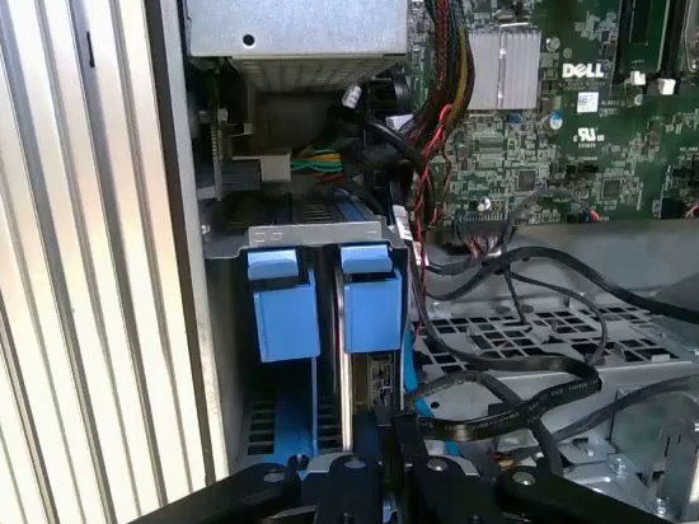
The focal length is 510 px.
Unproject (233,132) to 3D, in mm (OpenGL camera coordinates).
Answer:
(-42, 47, -183)

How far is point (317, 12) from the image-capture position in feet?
0.466

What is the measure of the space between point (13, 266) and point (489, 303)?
306 millimetres

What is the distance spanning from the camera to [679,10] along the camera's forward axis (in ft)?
0.984

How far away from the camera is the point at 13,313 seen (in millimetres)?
306

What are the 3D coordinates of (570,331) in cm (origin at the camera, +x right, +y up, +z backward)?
(13.7, -4.3, -31.3)

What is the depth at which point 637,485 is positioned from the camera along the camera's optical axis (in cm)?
24.4

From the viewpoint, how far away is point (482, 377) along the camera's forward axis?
0.256 metres

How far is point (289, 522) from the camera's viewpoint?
3.87 inches

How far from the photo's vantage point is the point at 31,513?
0.335 meters

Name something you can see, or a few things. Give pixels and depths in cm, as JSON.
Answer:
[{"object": "perforated cage", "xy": [536, 328], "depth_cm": 31.8}, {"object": "disk", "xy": [373, 350], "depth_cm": 17.9}]

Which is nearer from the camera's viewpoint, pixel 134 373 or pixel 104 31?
pixel 104 31

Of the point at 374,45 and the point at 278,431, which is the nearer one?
the point at 374,45

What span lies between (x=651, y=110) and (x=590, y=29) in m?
0.066

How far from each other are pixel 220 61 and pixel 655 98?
0.935ft

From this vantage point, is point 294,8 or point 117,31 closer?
point 294,8

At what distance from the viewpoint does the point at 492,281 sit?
13.50 inches
